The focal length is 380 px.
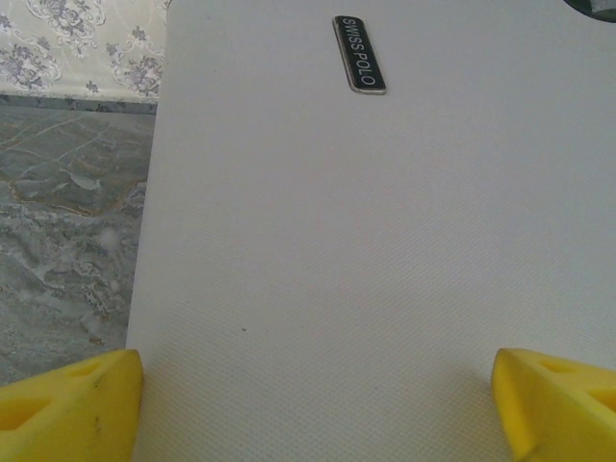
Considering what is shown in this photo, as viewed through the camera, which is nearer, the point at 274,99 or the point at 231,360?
the point at 231,360

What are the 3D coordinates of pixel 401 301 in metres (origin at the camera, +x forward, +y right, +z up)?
(0.109, 0.026, -0.020)

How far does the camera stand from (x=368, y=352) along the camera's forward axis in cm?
10.0

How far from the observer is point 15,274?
294mm

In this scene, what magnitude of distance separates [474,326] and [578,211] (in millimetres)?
66

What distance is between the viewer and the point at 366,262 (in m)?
0.113

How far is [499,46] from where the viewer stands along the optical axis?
0.581 ft

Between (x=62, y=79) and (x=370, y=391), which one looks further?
(x=62, y=79)

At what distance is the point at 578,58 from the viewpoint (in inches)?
7.16

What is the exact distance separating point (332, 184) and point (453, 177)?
4.4cm

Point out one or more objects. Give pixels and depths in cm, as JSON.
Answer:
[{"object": "black SWISS POLO label", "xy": [359, 67], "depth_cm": 15.5}]

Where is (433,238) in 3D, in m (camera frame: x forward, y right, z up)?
(0.120, 0.039, -0.002)

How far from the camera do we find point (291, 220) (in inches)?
4.61

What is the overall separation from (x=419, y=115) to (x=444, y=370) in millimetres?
95

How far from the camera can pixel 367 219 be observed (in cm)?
12.1

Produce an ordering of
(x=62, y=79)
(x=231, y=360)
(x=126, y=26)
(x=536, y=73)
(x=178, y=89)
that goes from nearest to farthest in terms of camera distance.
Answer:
(x=231, y=360) < (x=178, y=89) < (x=536, y=73) < (x=126, y=26) < (x=62, y=79)

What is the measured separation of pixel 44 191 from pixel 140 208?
8.5 cm

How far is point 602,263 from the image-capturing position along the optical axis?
124 millimetres
